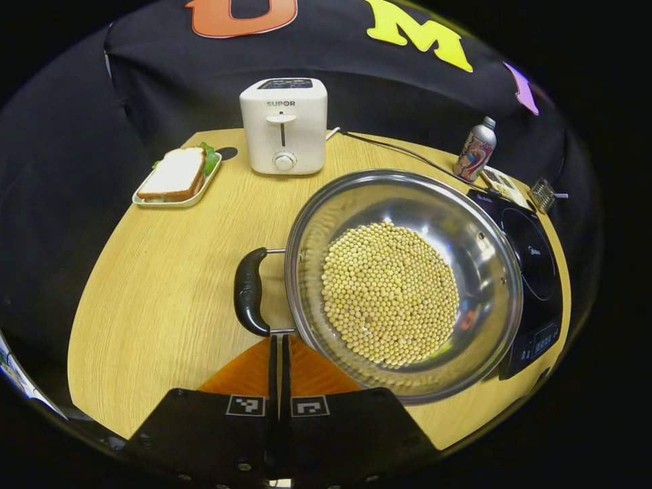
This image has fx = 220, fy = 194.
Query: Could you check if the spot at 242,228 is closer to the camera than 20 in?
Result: Yes
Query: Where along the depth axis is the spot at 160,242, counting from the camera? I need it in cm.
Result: Approx. 22.7 cm
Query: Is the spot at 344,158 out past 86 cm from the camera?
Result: No
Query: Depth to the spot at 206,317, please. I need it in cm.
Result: Approx. 18.6 cm
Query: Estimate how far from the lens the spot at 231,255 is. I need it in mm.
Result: Approx. 235 mm
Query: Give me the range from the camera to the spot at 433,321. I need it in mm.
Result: Approx. 211 mm
